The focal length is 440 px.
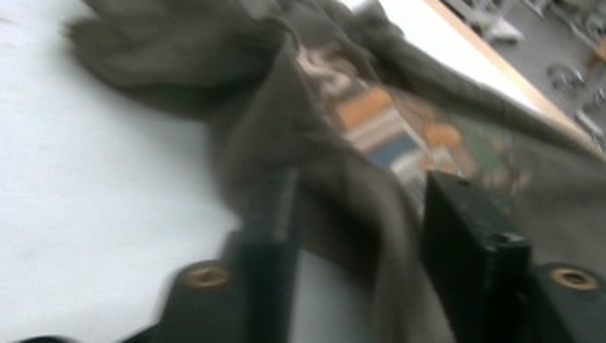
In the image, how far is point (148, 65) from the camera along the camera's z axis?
22.4 centimetres

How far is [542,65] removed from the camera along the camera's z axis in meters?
3.239

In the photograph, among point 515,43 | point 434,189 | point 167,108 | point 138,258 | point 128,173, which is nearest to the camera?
point 434,189

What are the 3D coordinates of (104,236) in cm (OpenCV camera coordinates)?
(-7.7, 2.5, 17.1)

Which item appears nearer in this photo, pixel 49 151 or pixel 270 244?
pixel 270 244

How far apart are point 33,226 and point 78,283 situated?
2.8 cm

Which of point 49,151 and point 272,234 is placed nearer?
point 272,234

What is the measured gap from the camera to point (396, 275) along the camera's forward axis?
0.508ft

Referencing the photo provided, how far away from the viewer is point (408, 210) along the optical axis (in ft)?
0.548

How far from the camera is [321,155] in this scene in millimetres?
184

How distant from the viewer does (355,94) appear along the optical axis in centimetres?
21.0

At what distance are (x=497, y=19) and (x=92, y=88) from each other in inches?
119.37

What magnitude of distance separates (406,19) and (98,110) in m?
0.383

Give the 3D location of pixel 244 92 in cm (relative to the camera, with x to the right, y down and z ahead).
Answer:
(-3.0, -4.1, 23.4)

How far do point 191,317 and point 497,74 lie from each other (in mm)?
528

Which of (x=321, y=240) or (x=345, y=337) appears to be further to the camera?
(x=321, y=240)

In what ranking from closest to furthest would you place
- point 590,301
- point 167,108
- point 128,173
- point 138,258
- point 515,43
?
point 590,301 < point 138,258 < point 128,173 < point 167,108 < point 515,43

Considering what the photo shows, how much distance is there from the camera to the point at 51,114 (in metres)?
0.202

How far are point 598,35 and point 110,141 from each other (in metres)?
4.996

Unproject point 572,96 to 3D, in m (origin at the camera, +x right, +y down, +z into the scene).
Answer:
(1.909, -0.531, 3.057)

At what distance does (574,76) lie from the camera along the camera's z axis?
3.169 m

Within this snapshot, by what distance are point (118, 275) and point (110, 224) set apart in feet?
0.076

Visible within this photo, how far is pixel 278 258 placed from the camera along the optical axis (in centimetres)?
7.5
